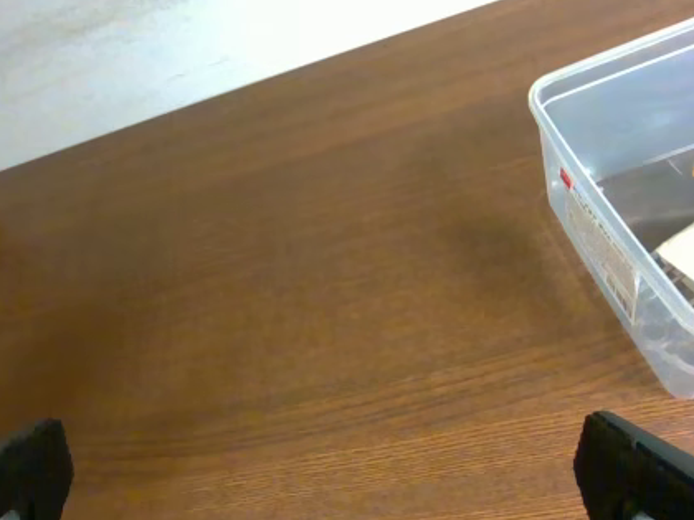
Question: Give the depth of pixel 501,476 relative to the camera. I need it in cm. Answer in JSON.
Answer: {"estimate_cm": 29.6}

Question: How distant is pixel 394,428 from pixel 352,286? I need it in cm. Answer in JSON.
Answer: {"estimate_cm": 11.1}

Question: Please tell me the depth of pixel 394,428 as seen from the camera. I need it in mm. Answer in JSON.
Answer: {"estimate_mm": 327}

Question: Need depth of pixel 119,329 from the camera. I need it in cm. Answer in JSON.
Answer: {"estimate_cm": 44.0}

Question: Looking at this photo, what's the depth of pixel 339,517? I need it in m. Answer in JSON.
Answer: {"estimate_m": 0.306}

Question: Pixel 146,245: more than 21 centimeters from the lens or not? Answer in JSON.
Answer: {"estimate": true}

